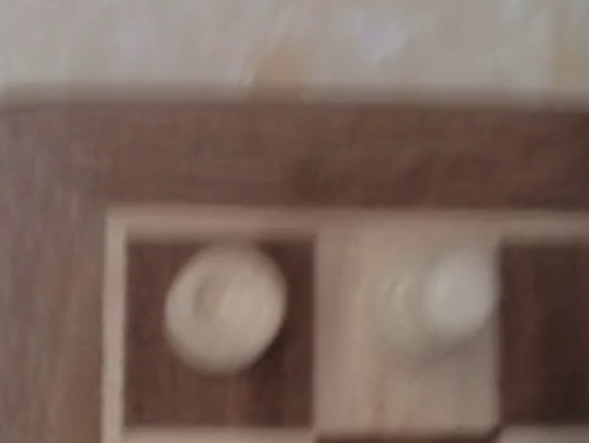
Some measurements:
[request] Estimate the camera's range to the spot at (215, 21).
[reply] Approximately 0.177 meters.
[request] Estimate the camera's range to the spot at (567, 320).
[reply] Approximately 0.152 meters.
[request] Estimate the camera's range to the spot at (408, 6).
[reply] Approximately 0.183 meters.
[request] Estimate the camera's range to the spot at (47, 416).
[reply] Approximately 0.140 meters.
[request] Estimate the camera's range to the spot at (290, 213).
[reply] Approximately 0.149 meters.
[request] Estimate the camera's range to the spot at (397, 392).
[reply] Approximately 0.147 meters.
